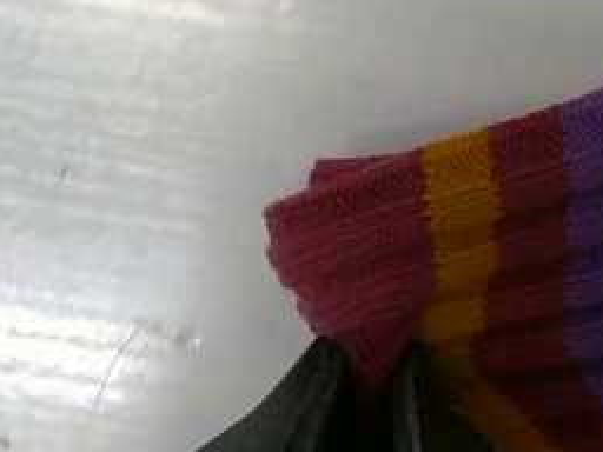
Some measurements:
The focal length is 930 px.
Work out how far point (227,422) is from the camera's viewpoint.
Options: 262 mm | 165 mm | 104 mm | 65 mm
165 mm

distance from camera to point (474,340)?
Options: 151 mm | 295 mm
151 mm

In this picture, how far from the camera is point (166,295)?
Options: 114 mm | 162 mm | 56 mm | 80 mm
162 mm

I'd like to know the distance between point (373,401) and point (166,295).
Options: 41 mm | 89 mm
41 mm

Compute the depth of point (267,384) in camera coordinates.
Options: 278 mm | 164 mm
164 mm

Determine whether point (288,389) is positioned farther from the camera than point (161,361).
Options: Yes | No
No

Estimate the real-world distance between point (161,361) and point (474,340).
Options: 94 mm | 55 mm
55 mm

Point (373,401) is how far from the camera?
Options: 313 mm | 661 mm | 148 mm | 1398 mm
148 mm

